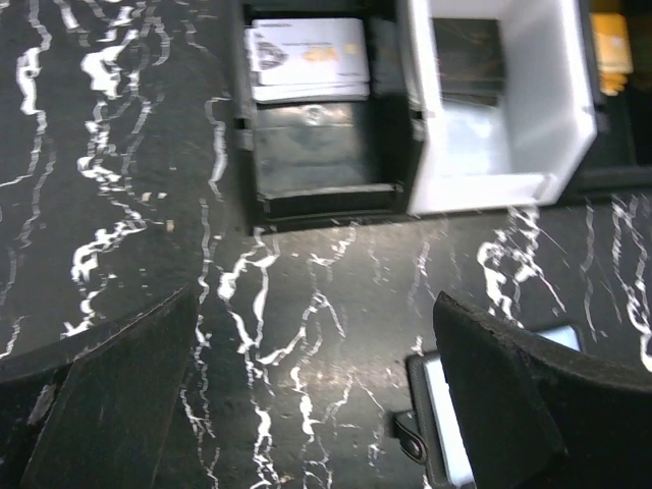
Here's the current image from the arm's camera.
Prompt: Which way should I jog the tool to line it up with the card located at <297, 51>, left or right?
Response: left

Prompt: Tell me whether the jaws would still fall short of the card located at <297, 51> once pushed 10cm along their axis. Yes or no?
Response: yes

